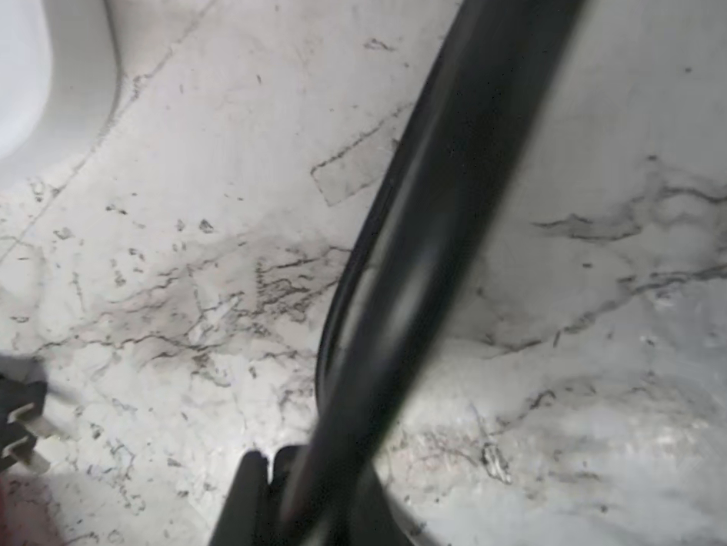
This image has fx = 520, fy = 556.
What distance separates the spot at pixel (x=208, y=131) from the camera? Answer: Around 15.0 centimetres
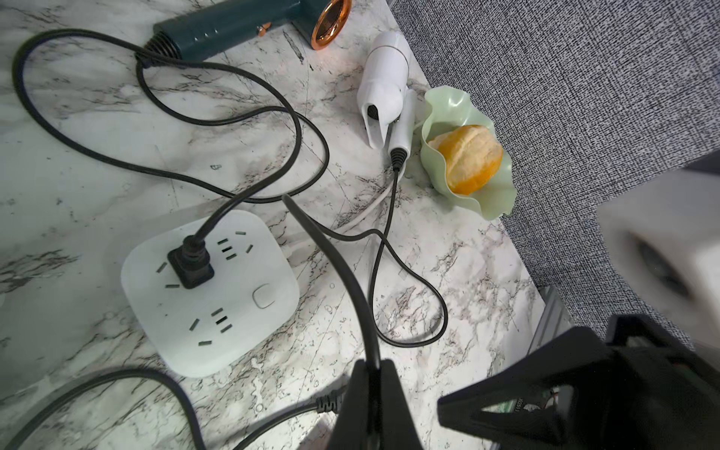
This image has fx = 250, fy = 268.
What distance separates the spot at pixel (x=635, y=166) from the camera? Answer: Around 40.9 centimetres
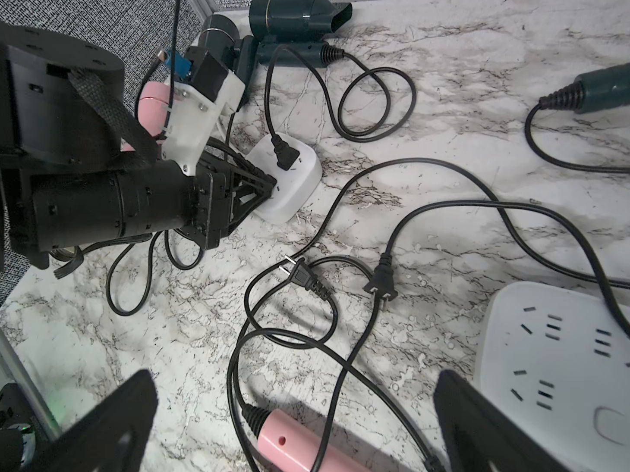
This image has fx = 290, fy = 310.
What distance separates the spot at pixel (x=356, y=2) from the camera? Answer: Around 51.9 centimetres
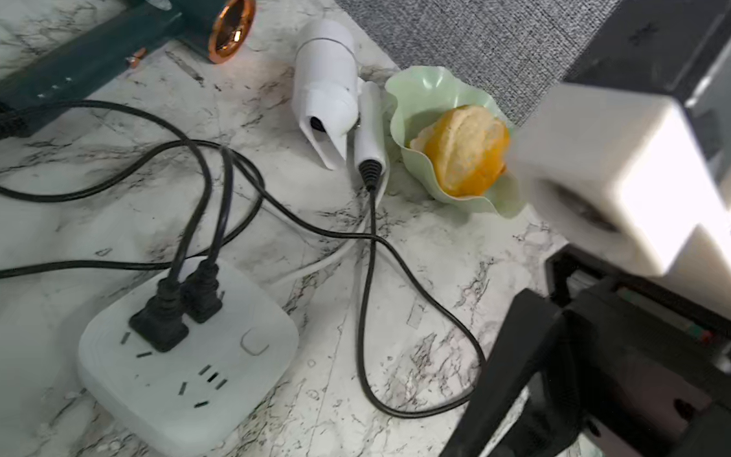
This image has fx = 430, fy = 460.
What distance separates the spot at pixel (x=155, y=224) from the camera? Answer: Around 36.1 centimetres
